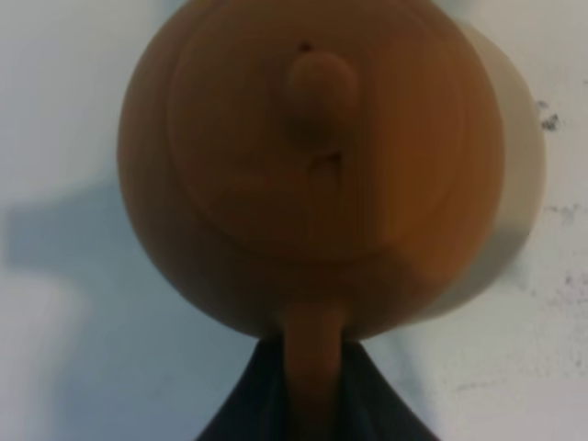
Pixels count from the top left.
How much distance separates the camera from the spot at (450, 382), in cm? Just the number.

20.3

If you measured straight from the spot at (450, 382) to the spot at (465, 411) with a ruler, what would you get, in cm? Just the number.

1.1

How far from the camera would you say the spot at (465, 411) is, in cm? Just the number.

20.2

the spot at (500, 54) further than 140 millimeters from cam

Yes

